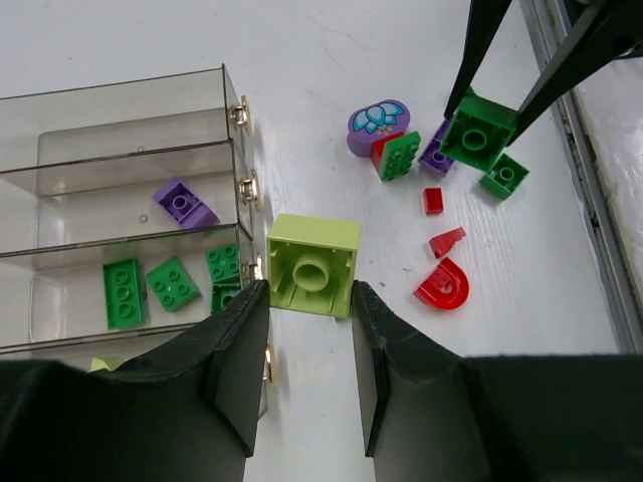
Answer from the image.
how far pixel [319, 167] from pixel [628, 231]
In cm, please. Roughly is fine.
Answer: 31 centimeters
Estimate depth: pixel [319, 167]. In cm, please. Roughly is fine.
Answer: 41 centimeters
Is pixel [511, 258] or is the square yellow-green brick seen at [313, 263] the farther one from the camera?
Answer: pixel [511, 258]
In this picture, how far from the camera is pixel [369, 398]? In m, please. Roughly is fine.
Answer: 0.09 meters
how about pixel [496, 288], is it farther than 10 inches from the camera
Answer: yes
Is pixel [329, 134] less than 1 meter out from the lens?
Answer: yes
